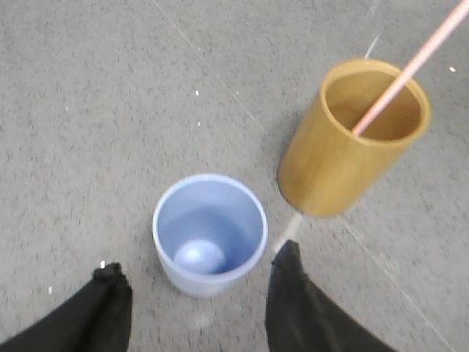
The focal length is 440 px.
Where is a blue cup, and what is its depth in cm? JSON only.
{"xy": [210, 223], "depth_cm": 37.0}
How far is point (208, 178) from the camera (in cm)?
31.1
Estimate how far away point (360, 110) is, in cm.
37.7
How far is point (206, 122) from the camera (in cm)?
46.2
